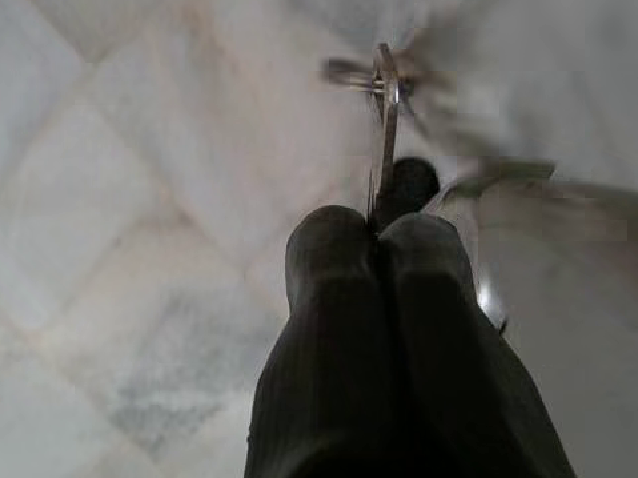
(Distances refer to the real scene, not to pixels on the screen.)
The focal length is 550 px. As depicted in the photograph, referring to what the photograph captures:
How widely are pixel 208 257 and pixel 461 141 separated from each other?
0.32 meters

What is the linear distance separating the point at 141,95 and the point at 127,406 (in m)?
0.38

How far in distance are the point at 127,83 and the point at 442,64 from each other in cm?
35.4

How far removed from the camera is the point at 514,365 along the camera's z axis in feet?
0.22

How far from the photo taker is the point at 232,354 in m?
0.65

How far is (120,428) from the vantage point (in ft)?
2.23

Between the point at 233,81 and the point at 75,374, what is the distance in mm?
401

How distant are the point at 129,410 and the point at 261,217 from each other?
0.29m

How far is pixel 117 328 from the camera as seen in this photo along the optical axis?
655 mm

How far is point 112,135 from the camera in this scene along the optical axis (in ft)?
2.02

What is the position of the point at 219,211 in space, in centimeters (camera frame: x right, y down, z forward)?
(-11.6, -3.2, 62.6)

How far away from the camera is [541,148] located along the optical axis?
0.60 meters

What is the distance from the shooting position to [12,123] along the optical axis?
2.036 feet

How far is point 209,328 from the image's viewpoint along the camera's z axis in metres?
0.65

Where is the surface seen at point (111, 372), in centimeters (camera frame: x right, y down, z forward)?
(-25.3, 16.2, 66.6)

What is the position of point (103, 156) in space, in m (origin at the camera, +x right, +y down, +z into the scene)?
(-0.248, -0.095, 0.621)

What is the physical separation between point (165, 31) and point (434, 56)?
0.30m

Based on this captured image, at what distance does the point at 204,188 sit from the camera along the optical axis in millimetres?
622
